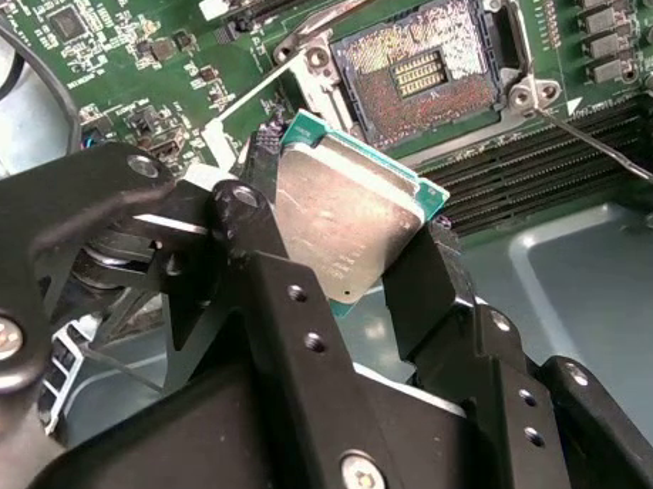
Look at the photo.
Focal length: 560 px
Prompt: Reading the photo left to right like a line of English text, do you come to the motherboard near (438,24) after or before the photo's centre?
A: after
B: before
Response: A: after

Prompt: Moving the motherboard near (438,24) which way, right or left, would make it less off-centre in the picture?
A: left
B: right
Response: A: left

